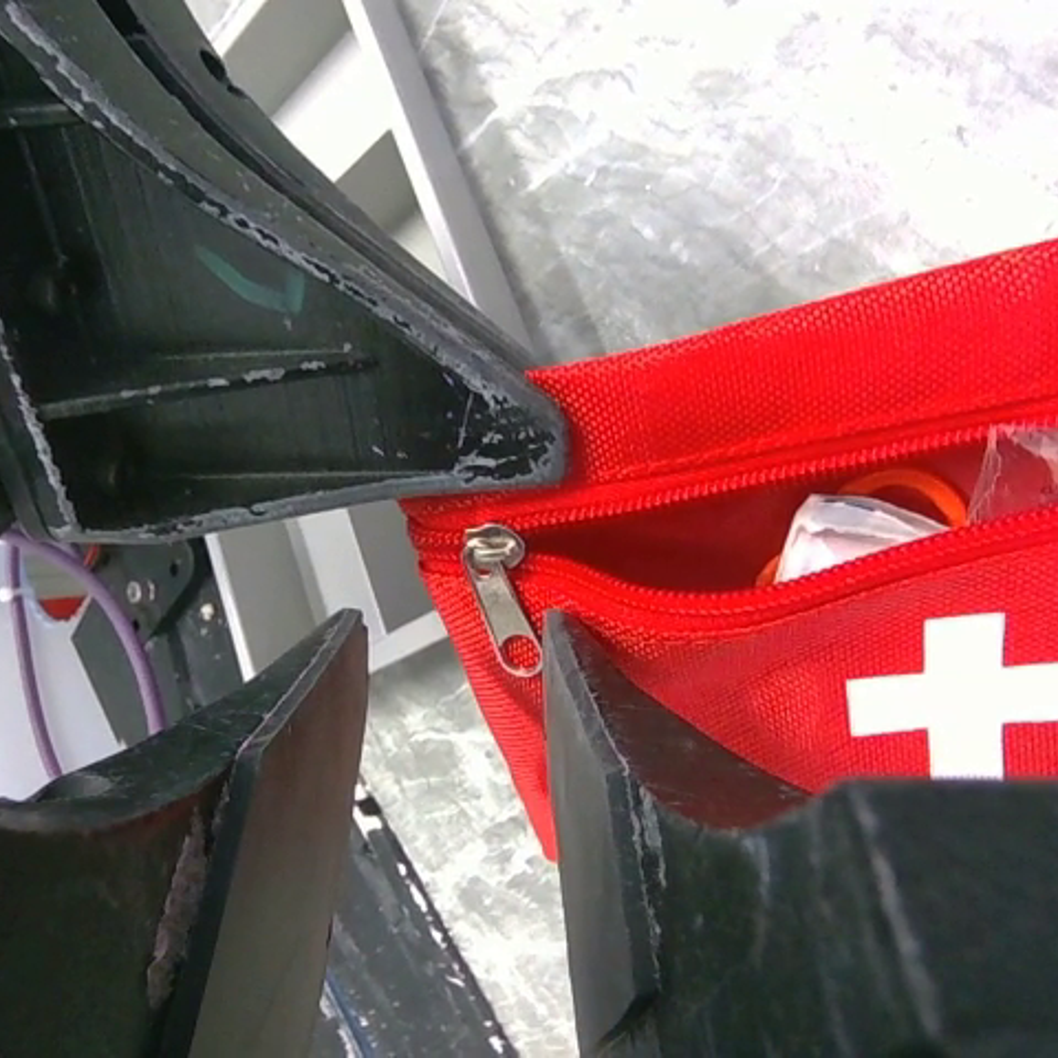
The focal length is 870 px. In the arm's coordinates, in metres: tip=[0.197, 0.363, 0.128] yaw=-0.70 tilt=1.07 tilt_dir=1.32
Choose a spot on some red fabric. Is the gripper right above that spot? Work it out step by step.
Red fabric: pixel (704, 435)
Going straight down, the gripper lands at: (485, 628)
Error right in the image ≈ 0.039 m
Error up in the image ≈ 0.033 m
Image right, in the arm's axes = (cos(yaw), sin(yaw)) = (cos(-0.70), sin(-0.70)) = (0.765, -0.644)
Image up, in the arm's axes = (-sin(yaw), cos(yaw)) = (0.644, 0.765)
Move = error right × image right + error up × image up = 0.039 × (0.765, -0.644) + 0.033 × (0.644, 0.765) = (0.051, 0.000) m
Target = tip + move = (0.197, 0.363) + (0.051, 0.000) = (0.248, 0.363) m
Distance to move = √(0.051² + 0.000²) = 0.051 m
Lined up (within 0.02 m)? 0.051 ≥ 0.02, so no
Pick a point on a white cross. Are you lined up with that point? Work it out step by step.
White cross: pixel (964, 695)
Going straight down, the gripper lands at: (485, 628)
Error right in the image ≈ 0.072 m
Error up in the image ≈ -0.009 m
Image right, in the arm's axes = (cos(yaw), sin(yaw)) = (cos(-0.70), sin(-0.70)) = (0.765, -0.644)
Image up, in the arm's axes = (-sin(yaw), cos(yaw)) = (0.644, 0.765)
Move = error right × image right + error up × image up = 0.072 × (0.765, -0.644) + (-0.009) × (0.644, 0.765) = (0.049, -0.053) m
Target = tip + move = (0.197, 0.363) + (0.049, -0.053) = (0.246, 0.310) m
Distance to move = √(0.049² + (-0.053)²) = 0.072 m
Lined up (within 0.02 m)? 0.072 ≥ 0.02, so no
